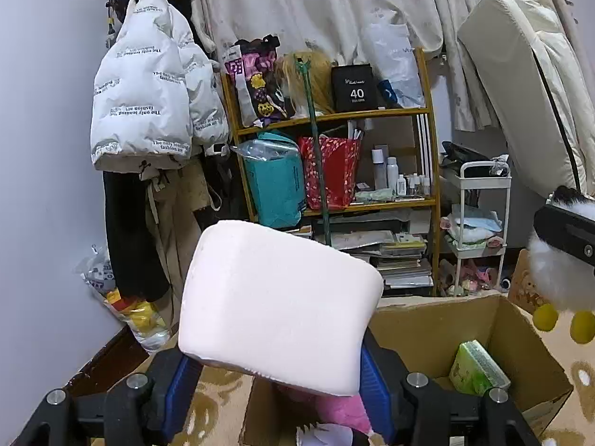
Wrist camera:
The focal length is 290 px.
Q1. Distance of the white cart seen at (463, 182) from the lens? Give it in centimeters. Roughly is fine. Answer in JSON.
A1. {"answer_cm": 72}

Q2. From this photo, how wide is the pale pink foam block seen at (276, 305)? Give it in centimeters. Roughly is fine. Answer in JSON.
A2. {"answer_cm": 6}

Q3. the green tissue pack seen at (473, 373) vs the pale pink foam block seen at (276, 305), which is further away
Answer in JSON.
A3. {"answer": "green tissue pack"}

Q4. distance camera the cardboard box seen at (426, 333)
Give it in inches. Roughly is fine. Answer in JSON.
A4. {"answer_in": 10}

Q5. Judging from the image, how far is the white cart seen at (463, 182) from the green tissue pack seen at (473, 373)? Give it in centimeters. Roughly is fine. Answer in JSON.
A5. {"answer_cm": 69}

